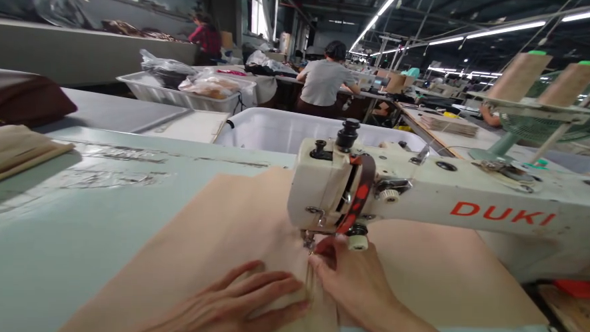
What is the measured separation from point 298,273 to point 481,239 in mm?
281

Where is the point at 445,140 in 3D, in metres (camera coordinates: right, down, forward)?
(0.930, -0.209, 1.109)

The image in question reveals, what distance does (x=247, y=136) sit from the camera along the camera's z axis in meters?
1.086

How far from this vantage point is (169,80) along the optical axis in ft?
4.678

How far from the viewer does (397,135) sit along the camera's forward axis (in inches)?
41.45

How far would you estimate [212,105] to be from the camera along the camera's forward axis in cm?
138.7

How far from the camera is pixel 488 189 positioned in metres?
0.159

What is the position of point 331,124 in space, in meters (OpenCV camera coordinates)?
(0.211, -0.321, 1.146)

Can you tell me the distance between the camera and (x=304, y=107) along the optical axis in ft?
5.895

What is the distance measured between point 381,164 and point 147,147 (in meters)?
0.542

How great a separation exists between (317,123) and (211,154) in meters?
0.754

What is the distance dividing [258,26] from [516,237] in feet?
28.571

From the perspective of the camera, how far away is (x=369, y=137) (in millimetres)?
1140

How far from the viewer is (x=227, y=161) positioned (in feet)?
1.685

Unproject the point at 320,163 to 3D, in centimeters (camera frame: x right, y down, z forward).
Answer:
(2.2, -0.3, 17.3)

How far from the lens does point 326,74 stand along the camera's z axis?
1.473 metres
